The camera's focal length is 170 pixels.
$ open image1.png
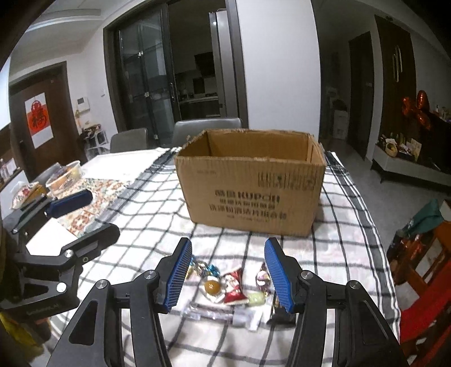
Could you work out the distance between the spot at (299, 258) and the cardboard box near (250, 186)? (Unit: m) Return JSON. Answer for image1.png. {"answer_m": 0.15}
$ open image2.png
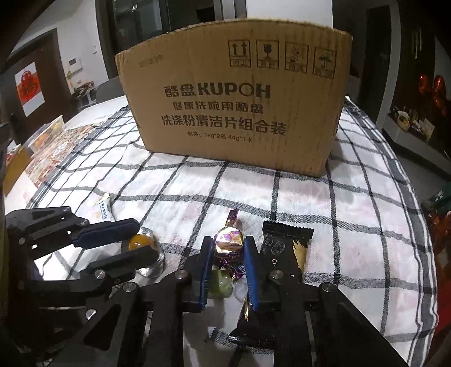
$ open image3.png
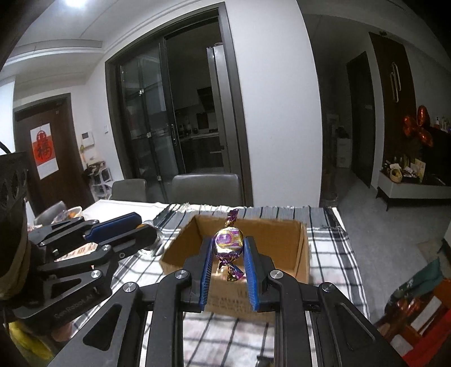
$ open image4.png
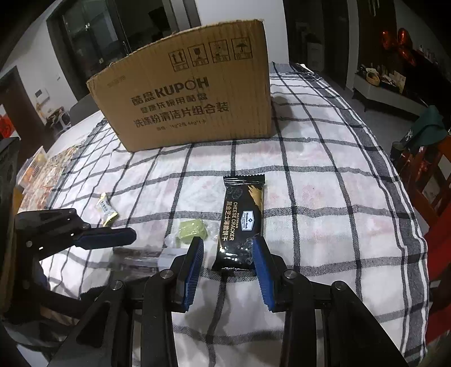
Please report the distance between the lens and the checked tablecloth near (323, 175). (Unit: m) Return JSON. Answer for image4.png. {"answer_m": 0.17}
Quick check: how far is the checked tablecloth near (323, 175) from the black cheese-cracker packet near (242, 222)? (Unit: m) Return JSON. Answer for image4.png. {"answer_m": 0.10}
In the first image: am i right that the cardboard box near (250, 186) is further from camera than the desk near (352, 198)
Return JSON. {"answer": false}
